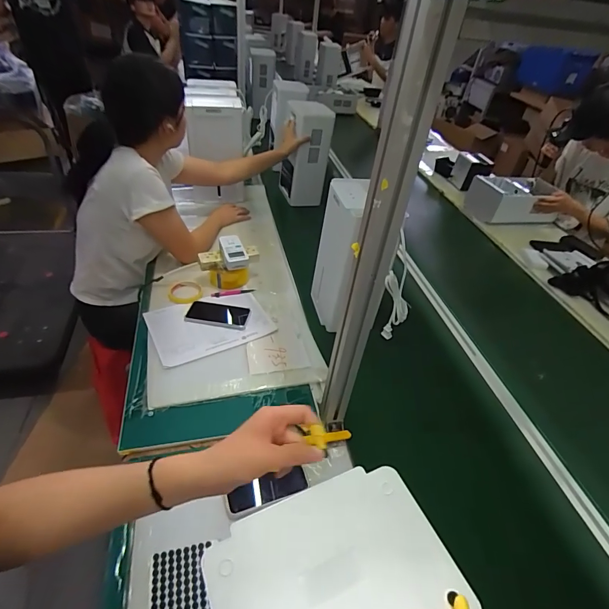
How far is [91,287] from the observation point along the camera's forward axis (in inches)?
45.42

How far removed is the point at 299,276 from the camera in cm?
142.9

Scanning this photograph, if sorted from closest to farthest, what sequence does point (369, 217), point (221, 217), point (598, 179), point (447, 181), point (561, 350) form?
point (369, 217) → point (561, 350) → point (221, 217) → point (598, 179) → point (447, 181)

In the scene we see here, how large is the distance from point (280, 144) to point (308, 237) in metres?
0.37

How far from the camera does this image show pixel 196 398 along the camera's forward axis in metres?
0.83

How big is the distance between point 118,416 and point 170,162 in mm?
913

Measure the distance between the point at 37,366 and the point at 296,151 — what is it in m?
1.38

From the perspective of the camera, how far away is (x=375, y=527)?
333mm

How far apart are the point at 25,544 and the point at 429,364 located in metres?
0.84

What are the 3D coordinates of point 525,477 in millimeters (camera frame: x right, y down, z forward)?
(450, 352, 784)

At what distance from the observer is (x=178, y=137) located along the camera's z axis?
1.07 metres

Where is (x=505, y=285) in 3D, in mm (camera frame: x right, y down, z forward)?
(690, -65, 1315)

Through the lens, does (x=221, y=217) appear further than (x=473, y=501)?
Yes

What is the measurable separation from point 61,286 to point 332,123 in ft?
5.09

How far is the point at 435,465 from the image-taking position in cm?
84.0

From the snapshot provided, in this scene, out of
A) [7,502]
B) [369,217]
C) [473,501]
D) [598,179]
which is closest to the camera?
[7,502]

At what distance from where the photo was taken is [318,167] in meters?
1.52

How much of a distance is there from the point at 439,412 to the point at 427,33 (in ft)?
2.46

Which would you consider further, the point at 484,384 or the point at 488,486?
the point at 484,384

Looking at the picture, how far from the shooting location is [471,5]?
1.143 ft

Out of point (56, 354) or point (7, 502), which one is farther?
point (56, 354)

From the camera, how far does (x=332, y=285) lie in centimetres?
100.9

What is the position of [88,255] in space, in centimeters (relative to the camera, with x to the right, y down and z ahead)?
(-62.9, -14.3, 112.0)
